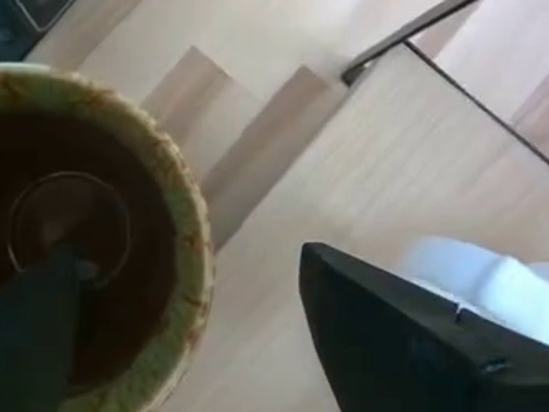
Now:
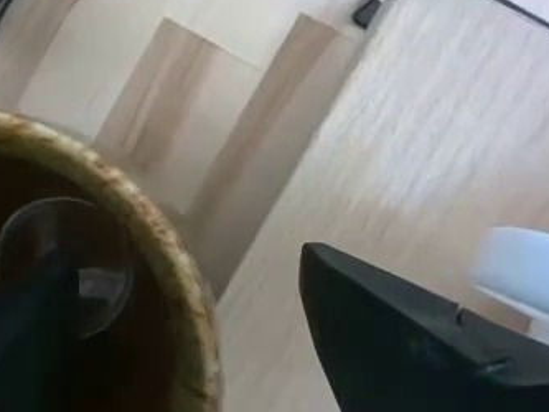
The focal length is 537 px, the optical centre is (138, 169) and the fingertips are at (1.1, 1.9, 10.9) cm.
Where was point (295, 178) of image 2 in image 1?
[277, 188]
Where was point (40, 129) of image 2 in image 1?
[120, 96]
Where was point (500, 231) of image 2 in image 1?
[429, 240]
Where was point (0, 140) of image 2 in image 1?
[85, 101]
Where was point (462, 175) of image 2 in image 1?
[404, 208]
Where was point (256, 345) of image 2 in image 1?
[224, 312]
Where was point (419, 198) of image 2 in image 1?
[370, 219]
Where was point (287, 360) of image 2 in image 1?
[245, 328]
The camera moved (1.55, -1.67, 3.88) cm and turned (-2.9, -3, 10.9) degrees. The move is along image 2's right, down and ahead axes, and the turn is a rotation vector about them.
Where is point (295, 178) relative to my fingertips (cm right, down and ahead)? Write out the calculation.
Match in image 1: (277, 188)
Lens distortion: small
Corrected for the turn = (277, 188) rotated by (2.9, 3, -10.9) degrees = (306, 131)
Parallax in y = 131 − 178 = -47 px
Pixels from centre = 131 − 169 = -38 px
Depth = (focal length × move down − pixels from centre × move ahead) / parallax = (537 × (-1.67) − (-38) × 3.88) / (-47) = (-896.79 − (-147.44)) / (-47) = -749.35 / (-47) = 15.9 cm
Right of the camera = (x − centre x) × depth / focal length = (295 − 138) × 15.9 / 537 = 4.6 cm
Down from the camera = (y − centre y) × depth / focal length = (178 − 169) × 15.9 / 537 = 0.3 cm
From the fingertips = (right, down, depth) − fingertips = (4.6, 0.3, 15.9) − (1.1, 1.9, 10.9) = (3.5, -1.6, 5.0) cm
Would the fingertips close on that exact spot? no
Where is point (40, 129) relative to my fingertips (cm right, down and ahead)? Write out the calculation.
Match in image 1: (120, 96)
Lens distortion: small
Corrected for the turn = (120, 96) rotated by (2.9, 3, -10.9) degrees = (132, 70)
Parallax in x = 132 − 40 = 92 px
Pixels from centre = 132 − 138 = -6 px
Depth = (focal length × move right − pixels from centre × move ahead) / parallax = (537 × 1.55 − (-6) × 3.88) / 92 = (832.35 − (-23.28)) / 92 = 855.63 / 92 = 9.3 cm
Right of the camera = (x − centre x) × depth / focal length = (40 − 138) × 9.3 / 537 = -1.7 cm
Down from the camera = (y − centre y) × depth / focal length = (129 − 169) × 9.3 / 537 = -0.7 cm
From the fingertips = (right, down, depth) − fingertips = (-1.7, -0.7, 9.3) − (1.1, 1.9, 10.9) = (-2.8, -2.6, -1.6) cm
Would the fingertips close on that exact spot? no
